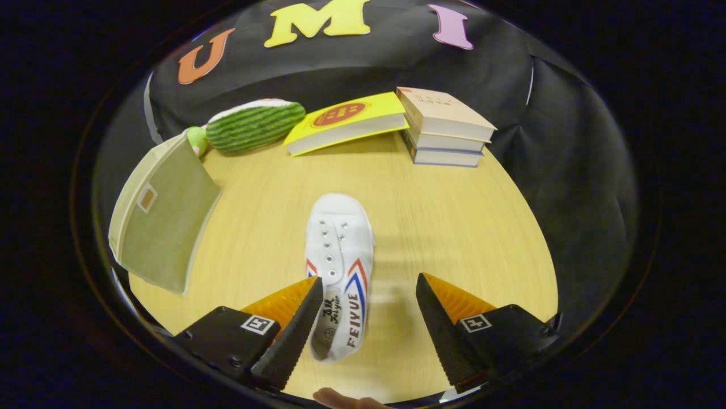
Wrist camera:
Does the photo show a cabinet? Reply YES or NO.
NO
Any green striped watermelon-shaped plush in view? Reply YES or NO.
YES
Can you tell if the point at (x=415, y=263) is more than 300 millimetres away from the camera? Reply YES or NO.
NO
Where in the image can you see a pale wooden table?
(x=454, y=227)
